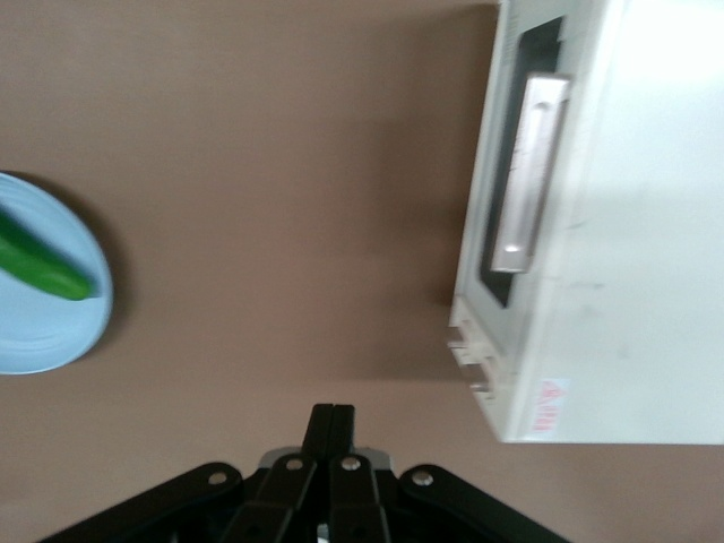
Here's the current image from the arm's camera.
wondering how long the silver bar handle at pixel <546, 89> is 0.132 m
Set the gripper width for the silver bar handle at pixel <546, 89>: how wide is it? 0.026 m
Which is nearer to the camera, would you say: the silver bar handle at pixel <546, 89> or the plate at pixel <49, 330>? the silver bar handle
